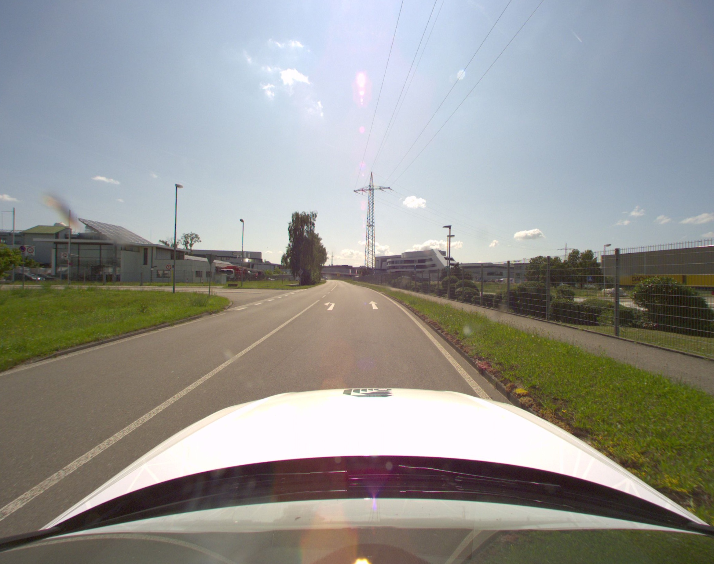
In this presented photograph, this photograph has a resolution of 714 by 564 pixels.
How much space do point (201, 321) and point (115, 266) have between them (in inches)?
1731

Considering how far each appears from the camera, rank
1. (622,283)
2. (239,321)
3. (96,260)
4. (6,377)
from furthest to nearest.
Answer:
(96,260), (239,321), (622,283), (6,377)

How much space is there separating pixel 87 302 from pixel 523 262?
2168cm

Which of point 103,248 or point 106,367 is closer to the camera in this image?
point 106,367

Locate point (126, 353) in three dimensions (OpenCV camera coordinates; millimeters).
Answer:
(-4802, 1468, 6331)

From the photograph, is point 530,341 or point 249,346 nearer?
point 530,341

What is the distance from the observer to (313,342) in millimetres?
7126

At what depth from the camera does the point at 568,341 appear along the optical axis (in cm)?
580

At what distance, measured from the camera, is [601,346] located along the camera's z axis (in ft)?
19.7

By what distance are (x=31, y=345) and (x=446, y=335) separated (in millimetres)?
8724

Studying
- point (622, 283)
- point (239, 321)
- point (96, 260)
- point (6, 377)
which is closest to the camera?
point (6, 377)

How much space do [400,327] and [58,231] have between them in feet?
355

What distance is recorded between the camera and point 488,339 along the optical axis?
20.5ft

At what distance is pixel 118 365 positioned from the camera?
5.46 m

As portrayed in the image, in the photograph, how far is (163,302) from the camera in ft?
60.9

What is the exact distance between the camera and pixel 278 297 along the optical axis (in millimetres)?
24462

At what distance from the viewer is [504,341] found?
6.11 m

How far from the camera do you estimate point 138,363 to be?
5488 mm

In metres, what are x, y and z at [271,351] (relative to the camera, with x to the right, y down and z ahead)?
(-1.78, 1.44, 6.29)

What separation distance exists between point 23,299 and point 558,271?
25.1m

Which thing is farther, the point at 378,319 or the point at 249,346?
the point at 378,319

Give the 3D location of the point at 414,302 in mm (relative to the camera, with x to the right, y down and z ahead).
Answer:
(2935, 998, 14876)

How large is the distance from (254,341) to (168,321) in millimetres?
4628
